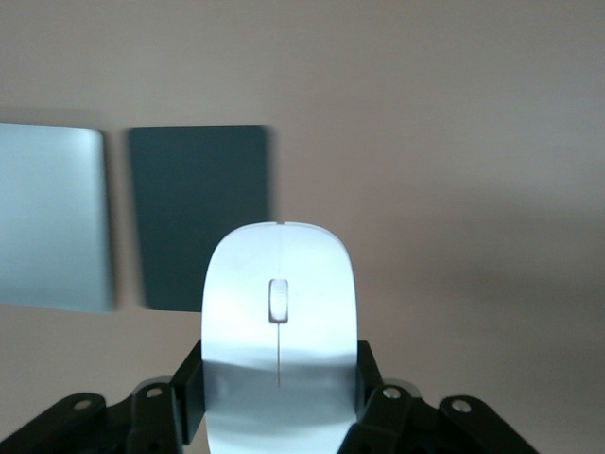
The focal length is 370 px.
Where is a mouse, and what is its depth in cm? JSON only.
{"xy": [280, 305], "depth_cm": 13.5}
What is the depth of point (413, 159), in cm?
36.3
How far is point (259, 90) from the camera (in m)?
0.36
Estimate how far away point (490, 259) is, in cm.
37.6
